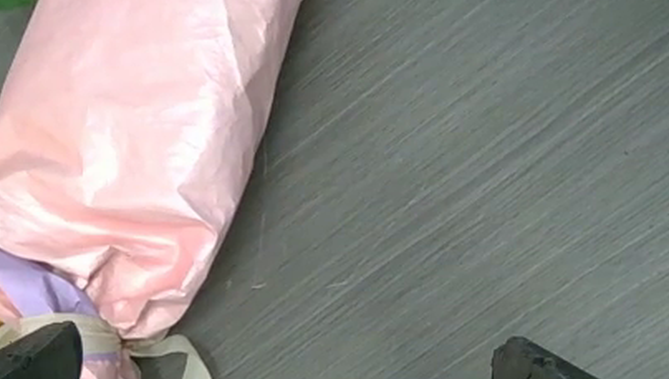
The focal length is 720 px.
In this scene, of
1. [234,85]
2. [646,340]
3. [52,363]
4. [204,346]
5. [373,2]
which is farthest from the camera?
[373,2]

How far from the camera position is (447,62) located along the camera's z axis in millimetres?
414

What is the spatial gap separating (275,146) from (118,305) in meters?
0.132

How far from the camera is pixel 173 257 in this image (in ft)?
1.202

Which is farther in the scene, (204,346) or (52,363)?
(204,346)

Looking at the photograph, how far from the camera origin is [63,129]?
0.379m

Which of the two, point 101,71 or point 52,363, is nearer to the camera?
point 52,363

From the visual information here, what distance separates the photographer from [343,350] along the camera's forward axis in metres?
0.376

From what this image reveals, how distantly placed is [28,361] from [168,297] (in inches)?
9.91

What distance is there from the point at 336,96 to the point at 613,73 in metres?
0.149

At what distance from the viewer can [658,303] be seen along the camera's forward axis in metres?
0.335

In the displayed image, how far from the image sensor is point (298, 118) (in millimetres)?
433

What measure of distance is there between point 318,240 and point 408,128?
80 mm

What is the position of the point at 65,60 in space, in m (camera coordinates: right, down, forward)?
(-0.146, -0.069, 0.388)

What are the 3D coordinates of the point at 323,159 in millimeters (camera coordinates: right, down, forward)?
(-7, -16, 419)

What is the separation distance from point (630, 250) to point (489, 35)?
0.142 metres

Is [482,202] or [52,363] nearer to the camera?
[52,363]

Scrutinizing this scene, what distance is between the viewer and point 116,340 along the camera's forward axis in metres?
0.379

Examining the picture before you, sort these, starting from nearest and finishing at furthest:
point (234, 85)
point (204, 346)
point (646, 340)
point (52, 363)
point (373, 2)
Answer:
1. point (52, 363)
2. point (646, 340)
3. point (234, 85)
4. point (204, 346)
5. point (373, 2)

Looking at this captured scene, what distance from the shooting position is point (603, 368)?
333 mm

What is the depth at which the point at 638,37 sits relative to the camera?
1.257 ft

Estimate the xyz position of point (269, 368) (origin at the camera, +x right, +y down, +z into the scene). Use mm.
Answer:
(-36, 99, 386)

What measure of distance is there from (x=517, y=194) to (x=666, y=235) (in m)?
0.072
